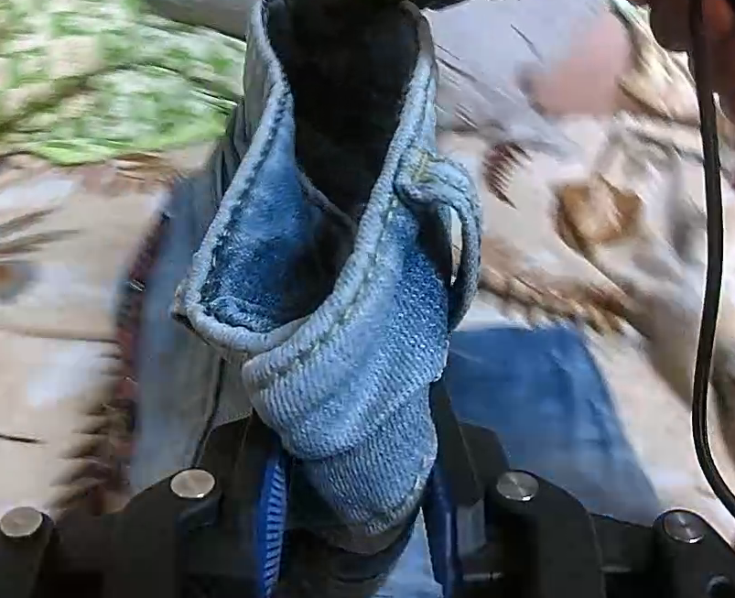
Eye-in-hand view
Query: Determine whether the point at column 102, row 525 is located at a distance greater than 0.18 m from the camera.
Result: Nope
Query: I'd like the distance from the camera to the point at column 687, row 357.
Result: The point at column 687, row 357 sits about 0.333 m away.
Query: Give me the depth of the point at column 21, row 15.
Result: It's about 0.429 m away.
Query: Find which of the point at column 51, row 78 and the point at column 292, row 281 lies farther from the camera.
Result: The point at column 51, row 78 sits farther back.
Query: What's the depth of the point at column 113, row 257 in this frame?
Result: That's 0.370 m.
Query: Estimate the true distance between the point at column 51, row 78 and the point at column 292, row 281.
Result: Just about 0.467 m.
